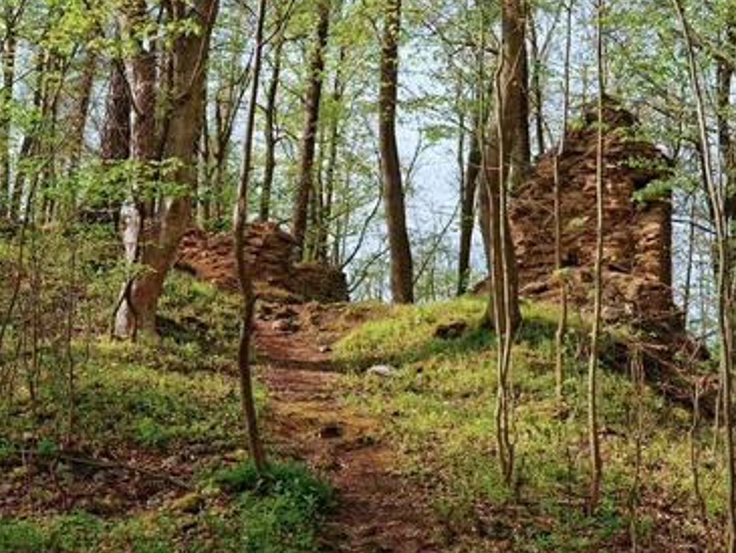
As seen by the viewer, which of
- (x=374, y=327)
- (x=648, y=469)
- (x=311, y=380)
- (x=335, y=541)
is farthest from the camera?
(x=374, y=327)

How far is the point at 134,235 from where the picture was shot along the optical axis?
10.7 meters

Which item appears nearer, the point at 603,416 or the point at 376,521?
the point at 376,521

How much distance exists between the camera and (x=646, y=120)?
39.4 ft

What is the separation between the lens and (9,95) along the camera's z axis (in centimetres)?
865

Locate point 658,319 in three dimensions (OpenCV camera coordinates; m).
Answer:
(4.39, 0.66, 11.46)

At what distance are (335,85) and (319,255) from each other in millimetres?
6066

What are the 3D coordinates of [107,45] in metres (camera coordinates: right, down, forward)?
(-2.72, -2.43, 8.53)

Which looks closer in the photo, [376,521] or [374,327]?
[376,521]

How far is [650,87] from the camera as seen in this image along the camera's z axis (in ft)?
35.7

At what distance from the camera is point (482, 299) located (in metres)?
13.7

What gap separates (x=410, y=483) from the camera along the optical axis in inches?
297

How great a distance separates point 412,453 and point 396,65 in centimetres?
974

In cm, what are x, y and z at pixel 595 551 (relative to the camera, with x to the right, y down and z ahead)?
(187, 225, 624)

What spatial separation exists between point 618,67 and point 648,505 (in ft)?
20.2

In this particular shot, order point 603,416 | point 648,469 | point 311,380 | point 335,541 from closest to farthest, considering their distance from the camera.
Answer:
point 335,541 < point 648,469 < point 603,416 < point 311,380

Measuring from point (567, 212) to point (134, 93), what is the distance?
7.11 metres

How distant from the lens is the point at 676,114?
33.5 feet

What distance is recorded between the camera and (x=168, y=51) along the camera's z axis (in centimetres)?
1161

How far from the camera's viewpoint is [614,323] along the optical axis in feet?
35.5

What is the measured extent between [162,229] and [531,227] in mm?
6404

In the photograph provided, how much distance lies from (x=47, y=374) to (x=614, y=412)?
664 cm

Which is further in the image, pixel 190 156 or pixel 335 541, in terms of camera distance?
pixel 190 156
